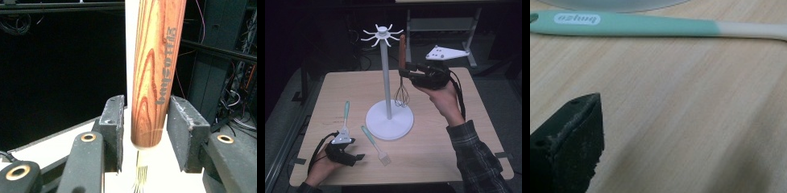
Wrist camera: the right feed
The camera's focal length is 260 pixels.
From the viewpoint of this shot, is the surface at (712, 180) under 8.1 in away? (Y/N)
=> Y
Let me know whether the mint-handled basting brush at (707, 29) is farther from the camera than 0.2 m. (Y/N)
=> N
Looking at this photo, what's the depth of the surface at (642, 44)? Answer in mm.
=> Depth: 144 mm.
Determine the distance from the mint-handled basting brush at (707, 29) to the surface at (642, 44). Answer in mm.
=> Estimated: 36 mm.
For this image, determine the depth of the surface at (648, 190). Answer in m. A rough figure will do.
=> Depth: 0.11 m.
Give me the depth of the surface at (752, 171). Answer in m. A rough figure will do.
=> It's about 0.11 m away.
